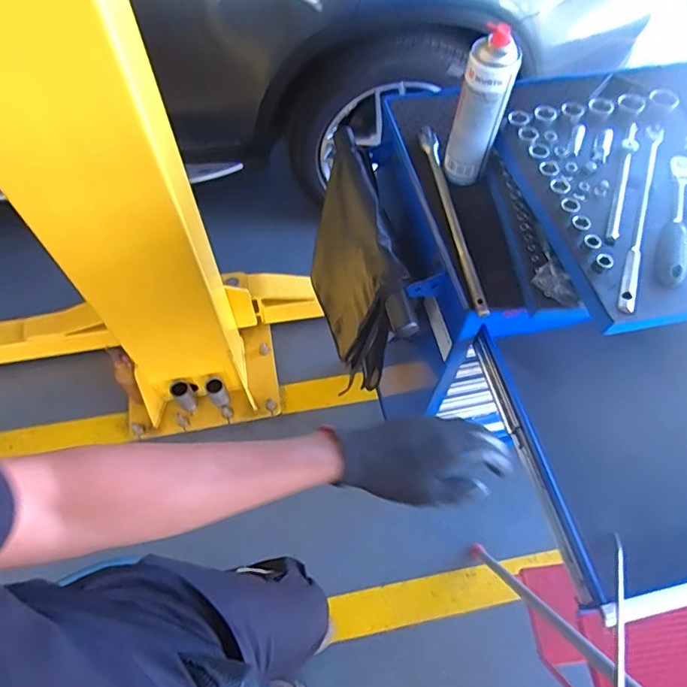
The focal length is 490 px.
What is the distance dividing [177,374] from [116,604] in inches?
41.48

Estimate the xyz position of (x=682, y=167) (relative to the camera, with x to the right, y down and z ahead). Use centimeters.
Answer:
(47.6, -24.6, 69.2)

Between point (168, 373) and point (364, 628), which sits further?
point (168, 373)

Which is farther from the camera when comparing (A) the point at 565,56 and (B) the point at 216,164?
(B) the point at 216,164

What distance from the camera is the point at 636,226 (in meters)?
0.646

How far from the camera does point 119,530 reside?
39.6cm

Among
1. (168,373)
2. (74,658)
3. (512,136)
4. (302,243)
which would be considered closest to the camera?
(74,658)

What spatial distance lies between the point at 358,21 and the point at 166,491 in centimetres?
140.4

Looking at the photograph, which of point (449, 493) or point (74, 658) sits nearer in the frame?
point (74, 658)

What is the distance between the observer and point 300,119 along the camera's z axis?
5.404ft

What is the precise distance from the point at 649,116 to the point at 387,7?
87.4 centimetres

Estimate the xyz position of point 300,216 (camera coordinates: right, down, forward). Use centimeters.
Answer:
(-17.3, -50.6, 197.3)

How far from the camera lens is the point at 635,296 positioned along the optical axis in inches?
23.30

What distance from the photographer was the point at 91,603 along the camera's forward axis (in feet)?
1.444

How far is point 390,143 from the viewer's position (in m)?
0.888

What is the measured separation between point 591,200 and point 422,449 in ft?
1.433

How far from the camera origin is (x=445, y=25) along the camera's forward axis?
139.6 centimetres

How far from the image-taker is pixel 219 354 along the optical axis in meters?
1.450

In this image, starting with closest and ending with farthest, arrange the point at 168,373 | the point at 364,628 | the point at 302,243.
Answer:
the point at 364,628 → the point at 168,373 → the point at 302,243

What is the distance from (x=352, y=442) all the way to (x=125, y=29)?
128.5 centimetres

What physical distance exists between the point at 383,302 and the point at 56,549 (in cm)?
50.9

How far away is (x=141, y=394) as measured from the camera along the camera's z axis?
1.490 m

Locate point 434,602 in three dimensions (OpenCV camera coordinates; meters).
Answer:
(0.250, 0.709, 1.351)
